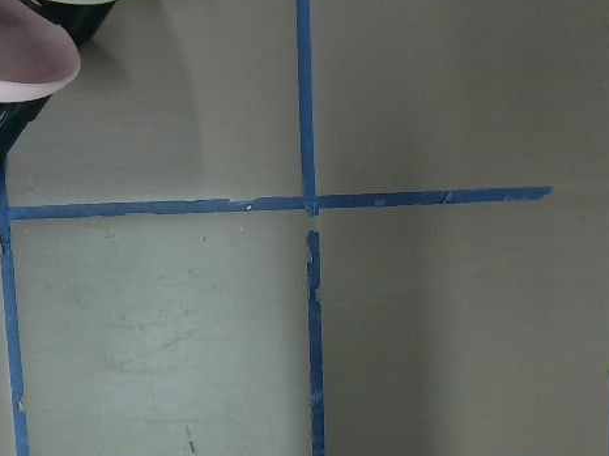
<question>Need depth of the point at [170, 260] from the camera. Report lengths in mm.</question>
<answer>Estimated at 469 mm.</answer>
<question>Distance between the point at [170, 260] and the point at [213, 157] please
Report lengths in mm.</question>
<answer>The distance is about 87 mm.</answer>
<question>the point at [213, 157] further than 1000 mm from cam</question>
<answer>no</answer>
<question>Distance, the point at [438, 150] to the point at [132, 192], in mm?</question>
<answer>Just about 237 mm.</answer>
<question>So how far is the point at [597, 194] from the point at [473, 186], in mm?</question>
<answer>I get 95 mm.</answer>
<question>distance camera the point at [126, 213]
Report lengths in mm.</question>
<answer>Its depth is about 464 mm.</answer>
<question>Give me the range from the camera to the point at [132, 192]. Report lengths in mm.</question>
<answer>Roughly 464 mm from the viewpoint.</answer>
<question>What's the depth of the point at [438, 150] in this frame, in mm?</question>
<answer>It's about 473 mm away.</answer>
